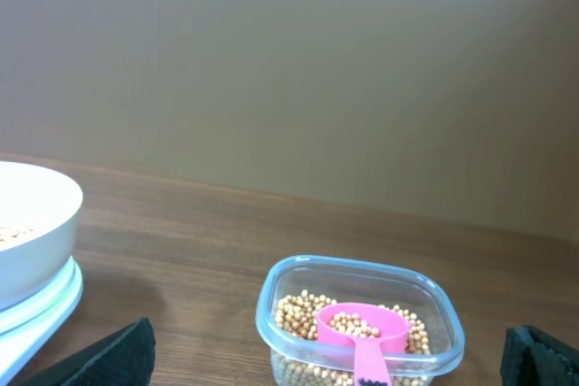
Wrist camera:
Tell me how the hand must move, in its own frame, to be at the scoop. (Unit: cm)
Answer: right by 2.1, down by 10.7 and forward by 7.7
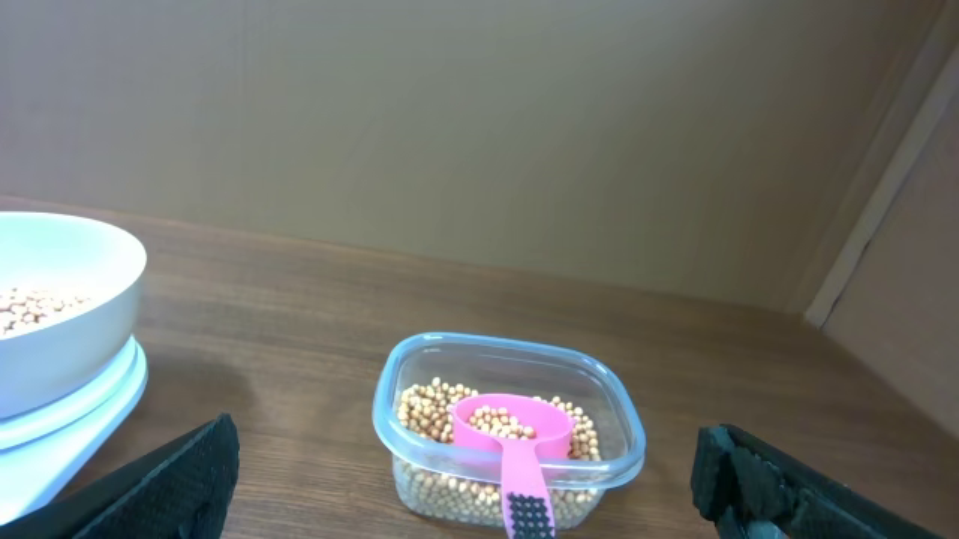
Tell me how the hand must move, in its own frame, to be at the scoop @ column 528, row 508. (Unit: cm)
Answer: right by 2.2, down by 10.6 and forward by 7.2
